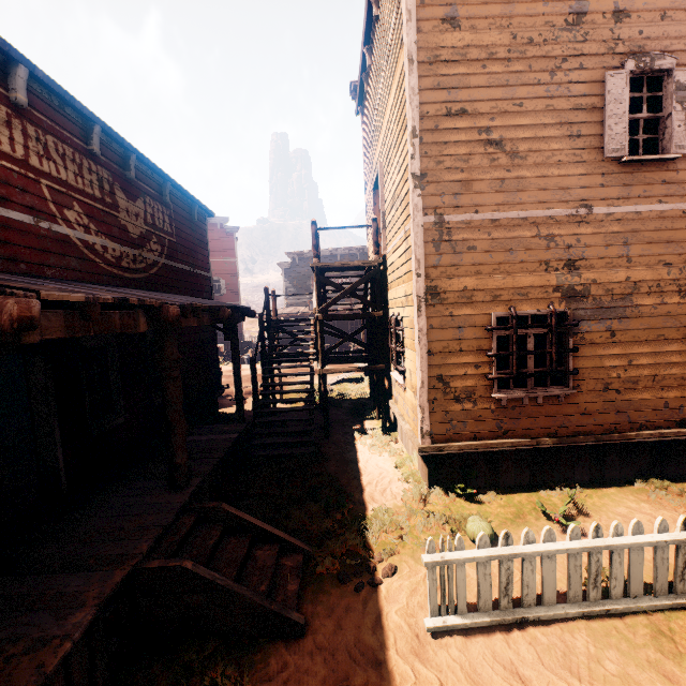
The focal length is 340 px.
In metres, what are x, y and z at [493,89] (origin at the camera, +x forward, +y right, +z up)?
(5.76, 2.53, 4.26)

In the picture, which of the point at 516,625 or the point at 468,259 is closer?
the point at 516,625

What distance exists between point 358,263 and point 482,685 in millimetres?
7999

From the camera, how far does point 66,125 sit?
5633 mm

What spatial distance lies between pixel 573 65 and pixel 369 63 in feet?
20.3

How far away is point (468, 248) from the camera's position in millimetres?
5961

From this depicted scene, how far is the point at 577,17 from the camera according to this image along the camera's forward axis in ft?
18.7

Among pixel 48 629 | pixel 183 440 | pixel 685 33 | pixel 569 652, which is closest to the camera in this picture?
pixel 48 629

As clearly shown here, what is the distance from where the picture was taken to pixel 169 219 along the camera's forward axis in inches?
356

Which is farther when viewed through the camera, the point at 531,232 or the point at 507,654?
the point at 531,232

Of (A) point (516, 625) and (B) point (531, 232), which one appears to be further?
(B) point (531, 232)

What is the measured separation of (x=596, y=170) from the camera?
5.89 m

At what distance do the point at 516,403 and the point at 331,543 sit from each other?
3.97 metres

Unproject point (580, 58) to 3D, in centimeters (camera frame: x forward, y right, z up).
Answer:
(574, 397, 476)

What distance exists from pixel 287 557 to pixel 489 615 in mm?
2565

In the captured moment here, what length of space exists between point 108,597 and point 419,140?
722 centimetres

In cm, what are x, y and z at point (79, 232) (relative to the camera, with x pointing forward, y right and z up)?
(577, -443, 187)

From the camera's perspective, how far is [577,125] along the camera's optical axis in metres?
5.83

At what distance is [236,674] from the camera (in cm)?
337

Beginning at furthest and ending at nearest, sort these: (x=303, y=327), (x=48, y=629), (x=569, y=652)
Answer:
(x=303, y=327), (x=569, y=652), (x=48, y=629)

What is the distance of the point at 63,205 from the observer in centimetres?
546

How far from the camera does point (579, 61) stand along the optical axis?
5742mm

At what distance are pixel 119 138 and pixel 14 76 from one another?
6.81 ft
